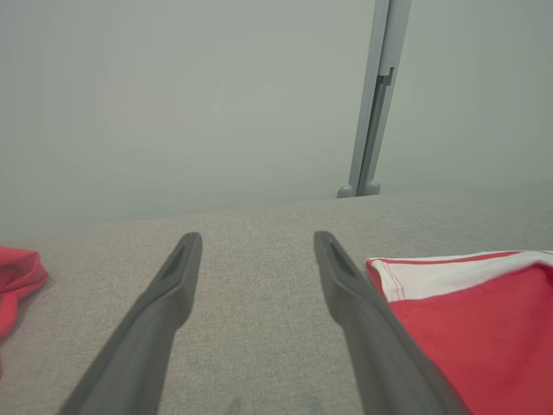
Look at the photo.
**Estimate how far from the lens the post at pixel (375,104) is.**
Roughly 65.3 centimeters.

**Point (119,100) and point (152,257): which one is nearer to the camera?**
Point (152,257) is the nearer one.

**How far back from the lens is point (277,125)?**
About 61.0 centimeters.

